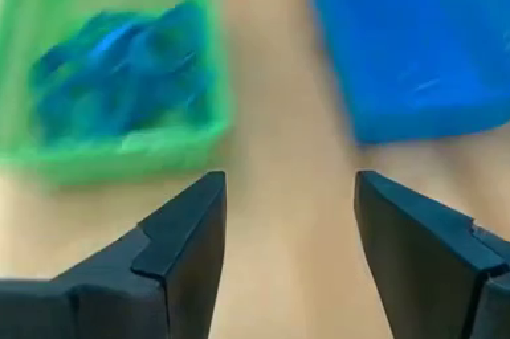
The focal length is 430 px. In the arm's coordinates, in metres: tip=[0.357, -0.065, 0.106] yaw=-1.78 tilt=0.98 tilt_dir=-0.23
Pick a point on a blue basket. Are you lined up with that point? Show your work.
Blue basket: pixel (451, 60)
Where the gripper would land if lowered straight down: (269, 304)
Gap right in the picture ≈ 0.122 m
Gap up in the picture ≈ 0.148 m
Picture right, in the arm's axes = (cos(yaw), sin(yaw)) = (cos(-1.78), sin(-1.78)) = (-0.208, -0.978)
Picture up, in the arm's axes = (-sin(yaw), cos(yaw)) = (0.978, -0.208)
Move = gap right * picture right + gap up * picture up = 0.122 * (-0.208, -0.978) + 0.148 * (0.978, -0.208) = (0.119, -0.150) m
Goal = tip + move = (0.357, -0.065) + (0.119, -0.150) = (0.476, -0.215) m
Distance to move = sqrt(0.119^2 + (-0.150)^2) = 0.191 m
Lined up (within 0.02 m)? 0.191 >= 0.02, so no
